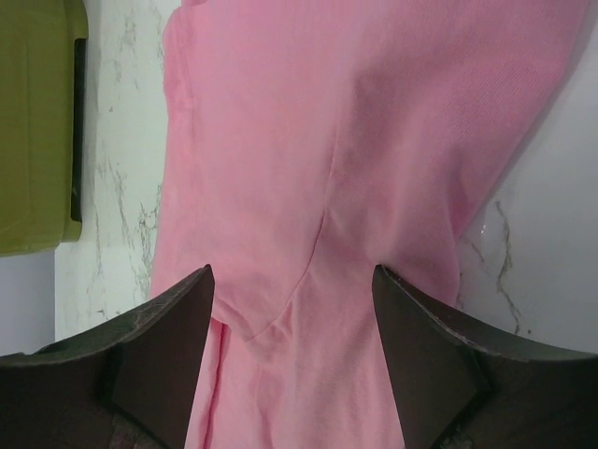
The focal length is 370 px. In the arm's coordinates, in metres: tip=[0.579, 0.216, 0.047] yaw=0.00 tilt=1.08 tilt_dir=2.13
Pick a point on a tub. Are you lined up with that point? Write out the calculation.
Tub: at (36, 122)
Going straight down, the gripper lands at: (327, 270)
Error right in the picture ~ -0.416 m
Error up in the picture ~ 0.141 m
Picture right, in the arm's axes = (cos(yaw), sin(yaw)) = (cos(0.00), sin(0.00)) = (1.000, 0.000)
Picture up, in the arm's axes = (-sin(yaw), cos(yaw)) = (0.000, 1.000)
Move = error right * picture right + error up * picture up = -0.416 * (1.000, 0.000) + 0.141 * (0.000, 1.000) = (-0.416, 0.141) m
New position = tip + move = (0.579, 0.216) + (-0.416, 0.141) = (0.163, 0.357) m
Distance to move = sqrt((-0.416)**2 + 0.141**2) = 0.439 m
Lined up (within 0.02 m)? 0.439 >= 0.02, so no
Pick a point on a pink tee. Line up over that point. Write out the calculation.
Pink tee: at (327, 141)
Going straight down, the gripper lands at: (327, 270)
Error right in the picture ~ 0.001 m
Error up in the picture ~ 0.057 m
Picture right, in the arm's axes = (cos(yaw), sin(yaw)) = (cos(0.00), sin(0.00)) = (1.000, 0.000)
Picture up, in the arm's axes = (-sin(yaw), cos(yaw)) = (0.000, 1.000)
Move = error right * picture right + error up * picture up = 0.001 * (1.000, 0.000) + 0.057 * (0.000, 1.000) = (0.001, 0.057) m
New position = tip + move = (0.579, 0.216) + (0.001, 0.057) = (0.580, 0.273) m
Distance to move = sqrt(0.001**2 + 0.057**2) = 0.057 m
Lined up before moving (within 0.02 m)? 0.057 >= 0.02, so no
